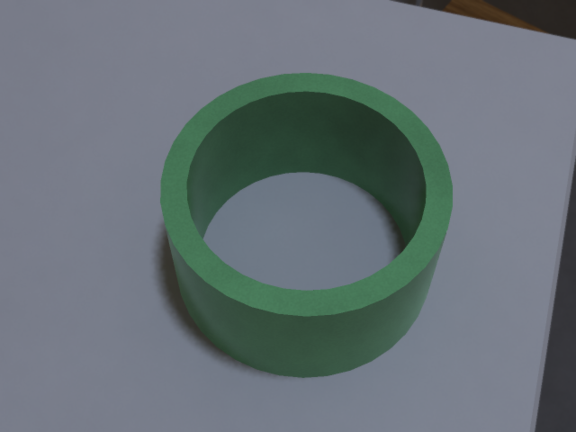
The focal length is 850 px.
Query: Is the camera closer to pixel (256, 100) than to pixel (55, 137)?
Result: Yes
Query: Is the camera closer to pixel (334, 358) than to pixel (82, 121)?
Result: Yes
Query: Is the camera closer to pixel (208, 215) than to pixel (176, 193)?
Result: No
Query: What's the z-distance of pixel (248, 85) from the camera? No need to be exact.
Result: I'd say 29 cm.
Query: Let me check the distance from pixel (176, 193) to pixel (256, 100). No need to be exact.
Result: It's about 5 cm.
